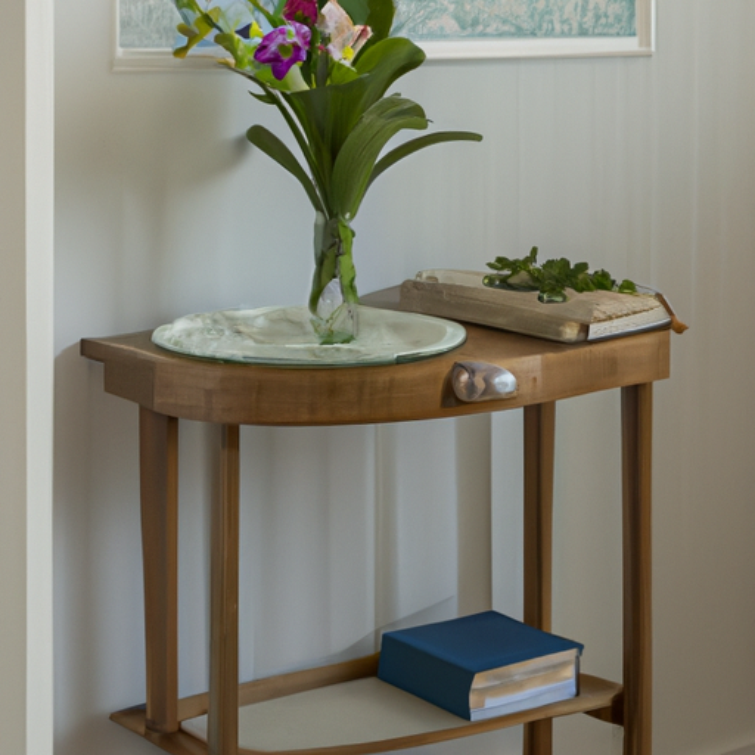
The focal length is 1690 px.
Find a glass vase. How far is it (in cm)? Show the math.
Pixel: (333, 282)
Edge pixels: (331, 218), (335, 342)
Apparent span = sqrt((335 - 331)**2 + (342 - 218)**2) = 124 px
True span ~ 13.8 cm
Distance from the camera = focal length * true span / apparent span = 1690 * 13.8 / 124 = 188.1 cm
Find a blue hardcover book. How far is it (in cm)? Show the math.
Pixel: (481, 665)
Edge pixels: (381, 659), (578, 670)
Apparent span = sqrt((578 - 381)**2 + (670 - 659)**2) = 197 px
True span ~ 24.1 cm
Distance from the camera = focal length * true span / apparent span = 1690 * 24.1 / 197 = 206.7 cm
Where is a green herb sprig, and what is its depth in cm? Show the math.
Pixel: (550, 277)
Edge pixels: (487, 275), (636, 286)
Apparent span = sqrt((636 - 487)**2 + (286 - 275)**2) = 149 px
True span ~ 18.1 cm
Distance from the camera = focal length * true span / apparent span = 1690 * 18.1 / 149 = 205.3 cm
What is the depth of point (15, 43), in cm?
133.6
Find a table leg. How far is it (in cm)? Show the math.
Pixel: (159, 564)
Edge pixels: (157, 413), (162, 732)
Apparent span = sqrt((162 - 157)**2 + (732 - 413)**2) = 319 px
True span ~ 37.1 cm
Distance from the camera = focal length * true span / apparent span = 1690 * 37.1 / 319 = 196.5 cm
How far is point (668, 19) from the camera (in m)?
2.36
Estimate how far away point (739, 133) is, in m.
2.47
